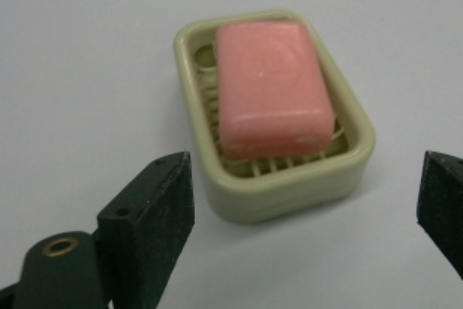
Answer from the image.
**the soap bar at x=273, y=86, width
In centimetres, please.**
approximately 5.1 cm

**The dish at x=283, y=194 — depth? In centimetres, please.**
approximately 14.9 cm

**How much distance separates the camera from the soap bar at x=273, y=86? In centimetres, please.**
approximately 15.2 cm

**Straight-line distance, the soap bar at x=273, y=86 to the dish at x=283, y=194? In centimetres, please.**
approximately 5.0 cm

